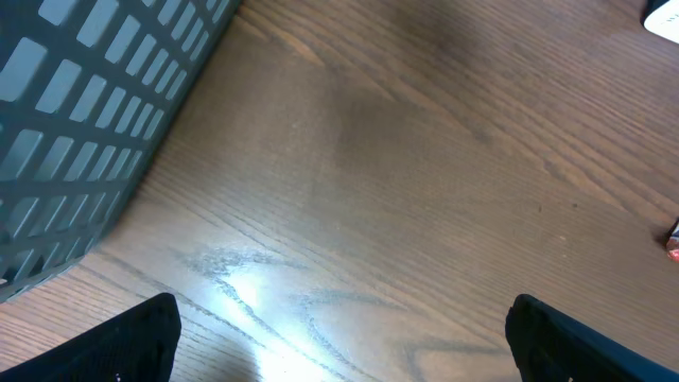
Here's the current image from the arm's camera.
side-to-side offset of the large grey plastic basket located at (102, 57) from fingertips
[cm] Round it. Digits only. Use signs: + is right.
-12
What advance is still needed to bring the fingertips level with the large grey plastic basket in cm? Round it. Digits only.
12
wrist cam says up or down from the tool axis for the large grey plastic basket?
up
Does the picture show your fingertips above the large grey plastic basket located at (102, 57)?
no
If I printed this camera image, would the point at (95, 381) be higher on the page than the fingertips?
no
